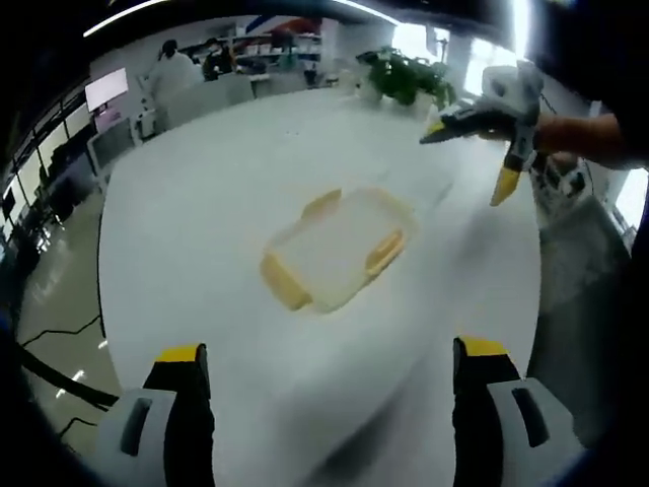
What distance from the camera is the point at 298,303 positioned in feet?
0.66

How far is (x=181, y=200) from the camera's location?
303 mm

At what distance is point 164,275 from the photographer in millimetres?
208

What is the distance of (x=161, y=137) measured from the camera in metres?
0.58

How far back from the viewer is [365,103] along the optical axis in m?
0.78

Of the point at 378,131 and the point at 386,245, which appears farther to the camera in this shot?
the point at 378,131

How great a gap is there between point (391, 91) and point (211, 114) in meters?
0.78

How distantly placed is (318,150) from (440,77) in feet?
2.28

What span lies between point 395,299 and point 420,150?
1.357 ft

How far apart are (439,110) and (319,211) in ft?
2.90

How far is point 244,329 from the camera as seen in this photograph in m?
0.18

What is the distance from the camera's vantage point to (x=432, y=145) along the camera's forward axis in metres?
0.50

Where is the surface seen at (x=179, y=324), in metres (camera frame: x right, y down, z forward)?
(-0.157, 0.083, 0.172)

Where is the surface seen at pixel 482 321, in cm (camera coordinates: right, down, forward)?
(17.1, 8.7, 18.8)

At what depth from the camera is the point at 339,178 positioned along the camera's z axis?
34.6cm

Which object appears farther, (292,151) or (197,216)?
(292,151)

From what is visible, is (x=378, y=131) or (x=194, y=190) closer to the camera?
(x=194, y=190)

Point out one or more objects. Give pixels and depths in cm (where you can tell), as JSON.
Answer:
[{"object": "white table", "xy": [182, 223], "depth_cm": 26.6}, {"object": "clear plastic food container", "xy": [341, 249]}]
